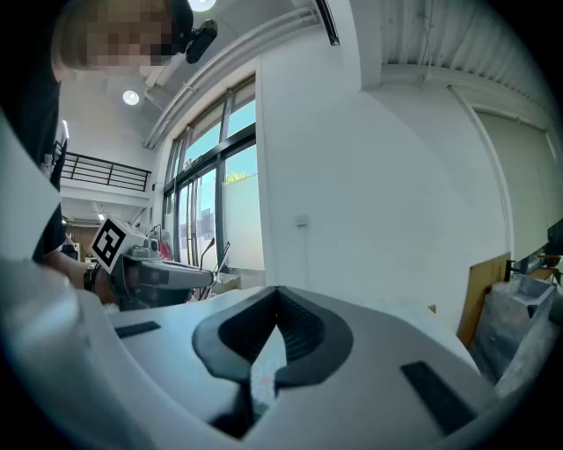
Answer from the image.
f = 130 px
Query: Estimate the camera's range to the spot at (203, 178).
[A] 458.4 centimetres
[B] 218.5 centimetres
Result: [B] 218.5 centimetres
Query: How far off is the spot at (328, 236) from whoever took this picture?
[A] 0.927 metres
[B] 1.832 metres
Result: [A] 0.927 metres
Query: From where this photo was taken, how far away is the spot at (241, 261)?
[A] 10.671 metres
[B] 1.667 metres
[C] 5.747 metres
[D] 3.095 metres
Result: [B] 1.667 metres
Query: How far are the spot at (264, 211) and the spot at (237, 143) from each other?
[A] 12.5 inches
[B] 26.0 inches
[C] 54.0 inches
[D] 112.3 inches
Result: [C] 54.0 inches
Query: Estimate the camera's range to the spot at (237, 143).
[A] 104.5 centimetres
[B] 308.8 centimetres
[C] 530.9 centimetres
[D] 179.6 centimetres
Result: [D] 179.6 centimetres
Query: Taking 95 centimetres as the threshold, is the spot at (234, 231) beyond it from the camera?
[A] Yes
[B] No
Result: [A] Yes
